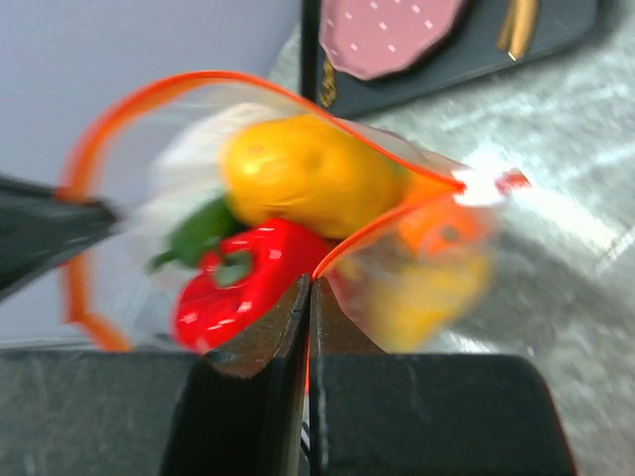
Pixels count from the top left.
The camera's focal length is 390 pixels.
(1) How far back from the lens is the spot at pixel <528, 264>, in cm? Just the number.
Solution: 33.9
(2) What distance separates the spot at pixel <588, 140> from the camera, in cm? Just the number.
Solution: 32.2
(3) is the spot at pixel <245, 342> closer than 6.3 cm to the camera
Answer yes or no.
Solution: no
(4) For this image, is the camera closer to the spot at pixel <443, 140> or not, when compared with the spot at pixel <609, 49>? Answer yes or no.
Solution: no
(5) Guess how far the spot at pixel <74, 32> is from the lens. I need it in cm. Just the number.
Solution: 46.4
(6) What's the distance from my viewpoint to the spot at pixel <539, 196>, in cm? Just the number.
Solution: 34.1
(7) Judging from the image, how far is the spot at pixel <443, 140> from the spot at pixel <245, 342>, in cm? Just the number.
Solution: 37.1
